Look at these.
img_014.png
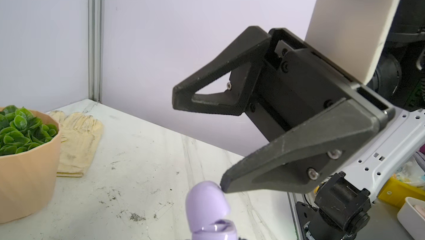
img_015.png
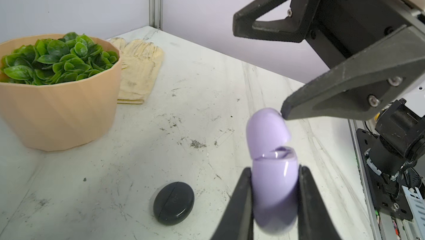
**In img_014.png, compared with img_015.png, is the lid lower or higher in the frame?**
Lower

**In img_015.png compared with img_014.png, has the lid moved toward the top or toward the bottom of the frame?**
Toward the top

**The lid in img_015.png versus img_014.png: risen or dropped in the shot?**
Risen

